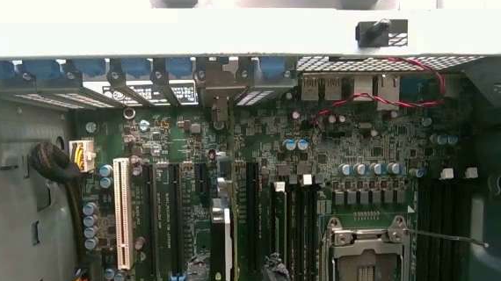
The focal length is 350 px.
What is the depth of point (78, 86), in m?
0.163
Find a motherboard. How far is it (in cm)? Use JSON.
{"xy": [285, 185], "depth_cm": 26.3}
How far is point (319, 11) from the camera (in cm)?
12.3
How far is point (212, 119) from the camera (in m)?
0.272
